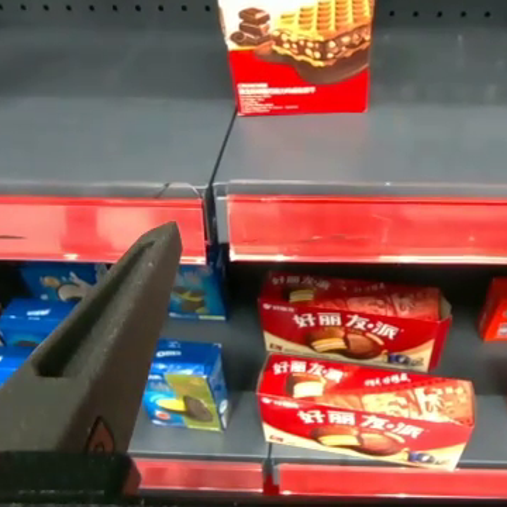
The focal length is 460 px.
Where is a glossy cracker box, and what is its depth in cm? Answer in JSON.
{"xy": [376, 323], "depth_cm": 58.4}
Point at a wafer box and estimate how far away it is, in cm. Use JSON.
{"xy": [348, 409], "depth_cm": 49.0}
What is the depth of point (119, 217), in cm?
28.3
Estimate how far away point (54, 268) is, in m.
0.604
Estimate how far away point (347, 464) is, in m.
0.549
